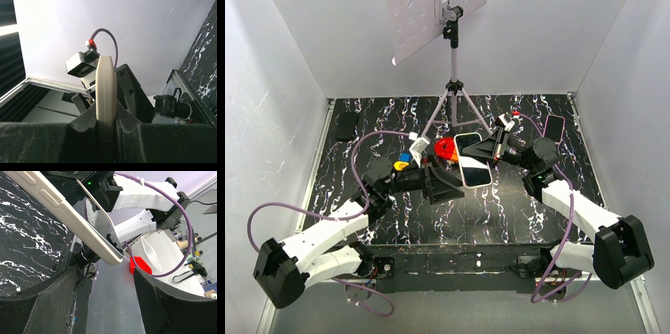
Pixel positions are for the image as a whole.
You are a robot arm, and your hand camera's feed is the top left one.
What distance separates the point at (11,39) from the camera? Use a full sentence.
The distance from the camera to the point at (11,39) is 250.7cm.
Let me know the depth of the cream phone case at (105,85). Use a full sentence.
From where the picture was taken, the cream phone case at (105,85) is about 8.1cm away.
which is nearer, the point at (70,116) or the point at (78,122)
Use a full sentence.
Checking the point at (70,116) against the point at (78,122), the one with less depth is the point at (78,122).
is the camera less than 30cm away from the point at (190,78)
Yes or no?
no
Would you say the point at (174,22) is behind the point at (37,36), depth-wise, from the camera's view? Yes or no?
no
